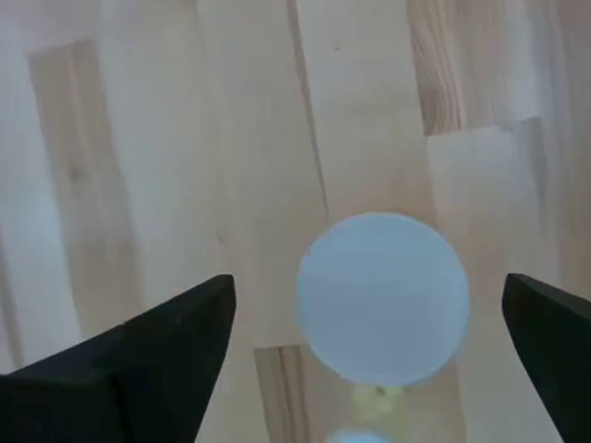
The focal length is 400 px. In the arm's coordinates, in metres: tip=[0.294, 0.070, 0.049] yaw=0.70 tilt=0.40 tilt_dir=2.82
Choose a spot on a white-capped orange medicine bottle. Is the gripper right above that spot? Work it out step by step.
White-capped orange medicine bottle: pixel (382, 299)
Where the gripper would land: (372, 291)
Offset right in the picture ≈ 0.004 m
Offset up in the picture ≈ 0.000 m
Picture right, in the arm's axes = (cos(yaw), sin(yaw)) = (cos(0.70), sin(0.70)) = (0.765, 0.644)
Picture up, in the arm's axes = (-sin(yaw), cos(yaw)) = (-0.644, 0.765)
Move = offset right · picture right + offset up · picture up = 0.004 · (0.765, 0.644) + 0.000 · (-0.644, 0.765) = (0.003, 0.003) m
Goal = tip + move = (0.294, 0.070) + (0.003, 0.003) = (0.297, 0.073) m
Distance to move = √(0.003² + 0.003²) = 0.004 m
Lined up (within 0.02 m)? 0.004 < 0.02, so yes
